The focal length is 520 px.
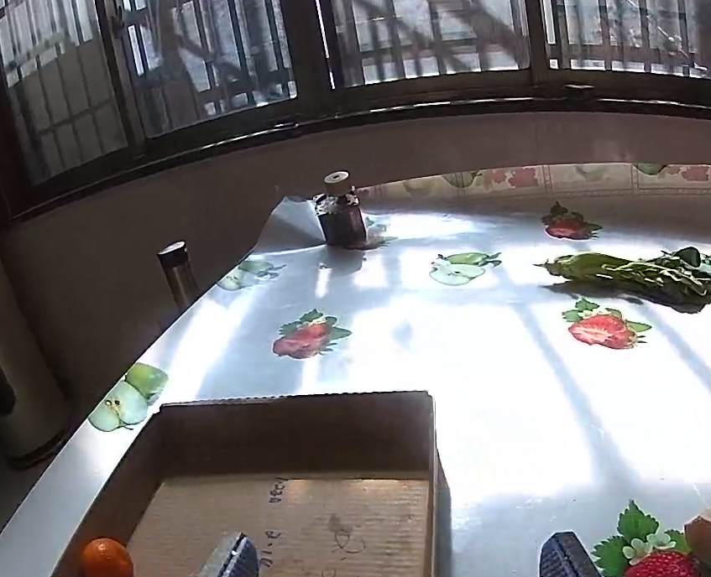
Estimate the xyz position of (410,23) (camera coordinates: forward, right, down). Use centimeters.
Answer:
(131.0, 13.2, -75.6)

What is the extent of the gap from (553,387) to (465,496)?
118 millimetres

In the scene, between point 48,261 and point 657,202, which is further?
point 48,261

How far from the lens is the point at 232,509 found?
0.290 m

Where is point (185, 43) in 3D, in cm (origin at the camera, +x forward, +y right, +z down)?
(144.6, -53.7, -79.9)

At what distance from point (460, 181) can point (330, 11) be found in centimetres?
93.5

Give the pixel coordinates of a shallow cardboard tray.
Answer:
(434,476)

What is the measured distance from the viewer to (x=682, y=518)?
0.216 metres

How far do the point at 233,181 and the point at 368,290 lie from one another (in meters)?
1.010

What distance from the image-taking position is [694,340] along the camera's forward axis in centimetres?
36.0

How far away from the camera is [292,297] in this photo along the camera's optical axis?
0.573 m

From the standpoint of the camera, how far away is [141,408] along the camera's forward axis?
1.335ft

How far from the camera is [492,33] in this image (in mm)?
1270

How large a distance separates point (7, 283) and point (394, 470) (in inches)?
74.47

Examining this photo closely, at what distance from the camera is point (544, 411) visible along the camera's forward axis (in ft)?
1.053

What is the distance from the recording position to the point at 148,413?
40.6 cm

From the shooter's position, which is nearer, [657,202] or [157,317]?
[657,202]
